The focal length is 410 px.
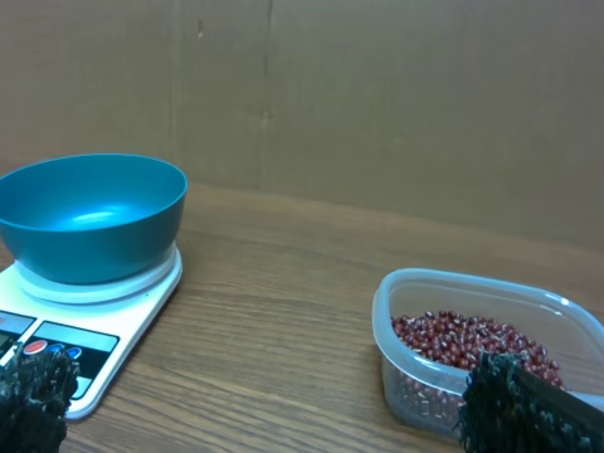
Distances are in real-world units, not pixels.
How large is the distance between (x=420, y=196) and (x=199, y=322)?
377mm

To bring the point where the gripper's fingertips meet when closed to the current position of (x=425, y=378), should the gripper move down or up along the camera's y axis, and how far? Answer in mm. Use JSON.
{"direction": "down", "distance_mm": 56}

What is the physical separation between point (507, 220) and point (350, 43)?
327 millimetres

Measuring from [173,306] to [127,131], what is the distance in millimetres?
380

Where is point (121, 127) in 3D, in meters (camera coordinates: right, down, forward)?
(-0.290, -0.159, 0.636)

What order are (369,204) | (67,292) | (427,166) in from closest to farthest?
(67,292), (427,166), (369,204)

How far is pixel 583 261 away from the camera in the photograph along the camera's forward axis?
1.801 feet

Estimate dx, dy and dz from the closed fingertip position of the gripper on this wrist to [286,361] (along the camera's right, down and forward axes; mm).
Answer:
(-7, 76, 239)

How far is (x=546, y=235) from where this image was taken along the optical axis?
0.59 metres

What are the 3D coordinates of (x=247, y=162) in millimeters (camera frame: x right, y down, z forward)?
(-85, -98, 624)

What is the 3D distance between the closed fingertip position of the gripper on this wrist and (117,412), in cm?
23.5

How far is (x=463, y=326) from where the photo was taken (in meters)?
0.32

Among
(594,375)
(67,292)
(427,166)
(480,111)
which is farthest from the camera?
(427,166)

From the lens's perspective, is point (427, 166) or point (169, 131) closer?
point (427, 166)

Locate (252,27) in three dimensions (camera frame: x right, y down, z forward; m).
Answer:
(-0.067, -0.267, 0.540)

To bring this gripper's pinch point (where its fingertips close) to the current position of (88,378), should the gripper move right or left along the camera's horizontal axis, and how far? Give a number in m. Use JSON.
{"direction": "left", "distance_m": 0.142}

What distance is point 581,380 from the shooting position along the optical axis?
299 millimetres

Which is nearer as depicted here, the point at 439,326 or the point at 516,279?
the point at 439,326

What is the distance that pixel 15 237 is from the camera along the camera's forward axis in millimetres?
286

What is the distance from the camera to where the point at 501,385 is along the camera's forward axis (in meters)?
0.09

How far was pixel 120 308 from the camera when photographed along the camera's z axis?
33.0cm

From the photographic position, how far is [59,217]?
398 millimetres

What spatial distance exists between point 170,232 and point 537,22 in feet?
1.57

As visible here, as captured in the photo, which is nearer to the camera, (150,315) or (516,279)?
(150,315)

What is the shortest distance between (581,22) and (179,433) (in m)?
0.59

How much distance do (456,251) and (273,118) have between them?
0.31 metres

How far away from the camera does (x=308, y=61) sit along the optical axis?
54.8 centimetres
